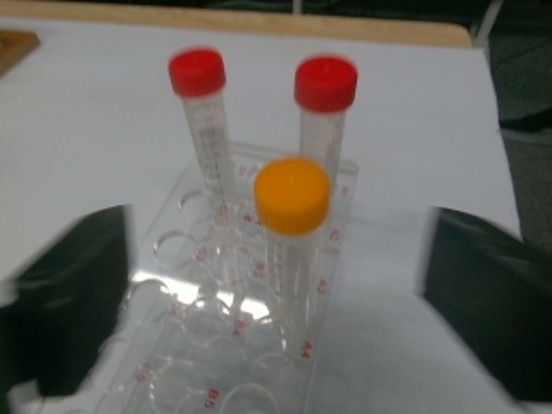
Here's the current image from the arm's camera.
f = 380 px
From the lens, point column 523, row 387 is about 7cm away.
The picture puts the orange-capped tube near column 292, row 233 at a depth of 10cm.
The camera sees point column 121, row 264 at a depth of 8cm.
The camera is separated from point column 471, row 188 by 26cm.
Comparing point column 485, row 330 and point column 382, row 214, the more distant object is point column 382, row 214.
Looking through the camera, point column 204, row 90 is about 14cm away.
